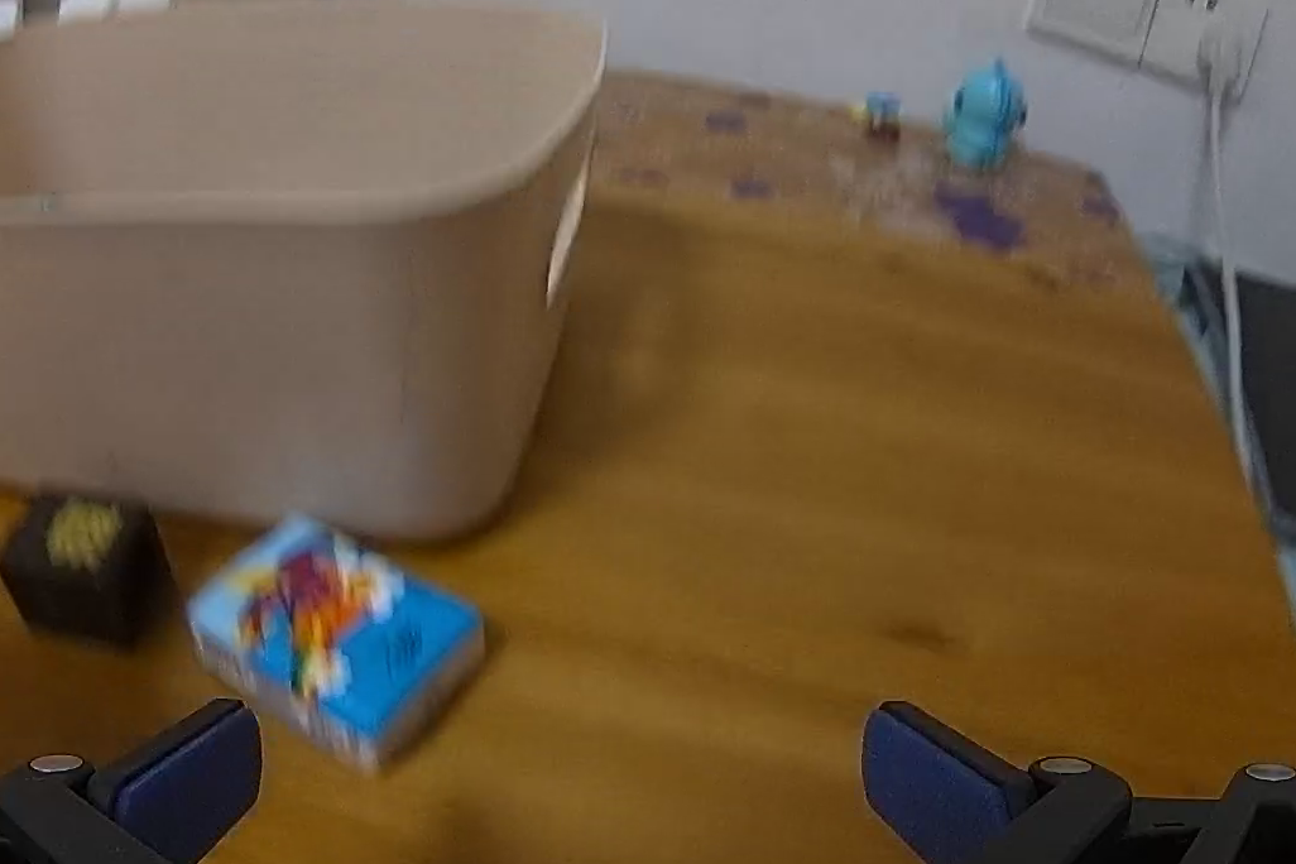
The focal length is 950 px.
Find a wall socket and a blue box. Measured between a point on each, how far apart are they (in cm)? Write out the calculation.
Wall socket: at (1145, 4), depth: about 49.0 cm
Blue box: at (336, 636), depth: about 23.4 cm
Gap in the image plane: about 58.0 cm
Depth gap = 49.0 - 23.4 = 25.6 cm
Distance = sqrt(gap in the image plane^2 + depth gap^2) = sqrt(58.0^2 + 25.6^2) = 63.4 cm
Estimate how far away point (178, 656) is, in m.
0.253
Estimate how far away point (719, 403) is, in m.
0.349
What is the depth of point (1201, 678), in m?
0.256
